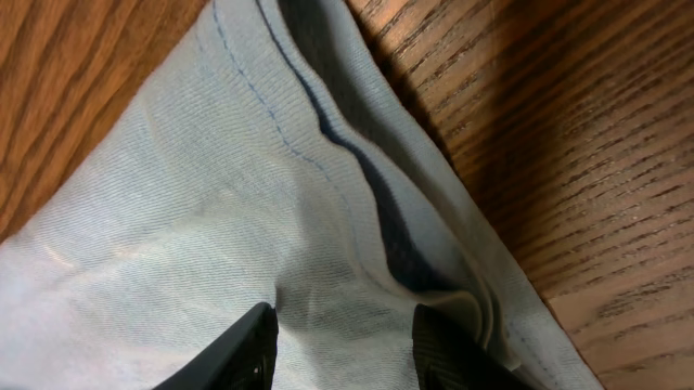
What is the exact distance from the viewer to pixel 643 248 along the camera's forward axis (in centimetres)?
7.3

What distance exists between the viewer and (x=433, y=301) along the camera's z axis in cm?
8.8

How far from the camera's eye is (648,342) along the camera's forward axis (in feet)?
0.268

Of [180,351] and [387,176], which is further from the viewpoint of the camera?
[180,351]

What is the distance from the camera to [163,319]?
0.139 meters

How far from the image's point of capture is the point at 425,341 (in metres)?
0.082

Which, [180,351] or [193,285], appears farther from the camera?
[180,351]

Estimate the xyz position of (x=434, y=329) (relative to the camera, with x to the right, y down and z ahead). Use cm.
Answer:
(2.0, 3.0, 7.6)

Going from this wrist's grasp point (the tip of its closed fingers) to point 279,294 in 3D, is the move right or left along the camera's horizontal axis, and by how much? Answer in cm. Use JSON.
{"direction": "left", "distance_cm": 2.0}

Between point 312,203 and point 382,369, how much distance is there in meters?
0.063

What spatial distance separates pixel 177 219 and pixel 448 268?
0.081m

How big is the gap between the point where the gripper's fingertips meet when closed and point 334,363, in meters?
0.032

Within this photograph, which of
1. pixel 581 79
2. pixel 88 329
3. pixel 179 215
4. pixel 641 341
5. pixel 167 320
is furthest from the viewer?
pixel 88 329

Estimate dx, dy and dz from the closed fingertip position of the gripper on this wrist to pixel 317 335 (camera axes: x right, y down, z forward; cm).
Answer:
(-0.8, 1.0, 1.7)

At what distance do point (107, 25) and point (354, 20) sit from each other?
64 mm

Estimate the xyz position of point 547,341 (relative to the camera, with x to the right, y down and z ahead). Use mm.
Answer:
(52, 38, 90)

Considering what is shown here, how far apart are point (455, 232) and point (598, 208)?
2.9 centimetres

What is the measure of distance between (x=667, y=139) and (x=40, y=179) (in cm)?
18.1

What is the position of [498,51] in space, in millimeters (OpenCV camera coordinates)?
(28, -26, 64)

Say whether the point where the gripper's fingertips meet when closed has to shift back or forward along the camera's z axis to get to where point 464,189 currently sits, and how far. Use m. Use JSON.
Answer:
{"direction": "back", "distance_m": 0.018}

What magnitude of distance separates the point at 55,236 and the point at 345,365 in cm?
11.9

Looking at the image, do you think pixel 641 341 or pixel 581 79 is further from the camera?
pixel 641 341

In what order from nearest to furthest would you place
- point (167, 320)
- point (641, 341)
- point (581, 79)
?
point (581, 79), point (641, 341), point (167, 320)

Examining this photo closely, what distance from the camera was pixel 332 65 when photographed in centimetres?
7.3

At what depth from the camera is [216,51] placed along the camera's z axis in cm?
7.7

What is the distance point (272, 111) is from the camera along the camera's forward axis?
7.8 centimetres

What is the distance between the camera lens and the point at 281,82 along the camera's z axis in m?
0.075
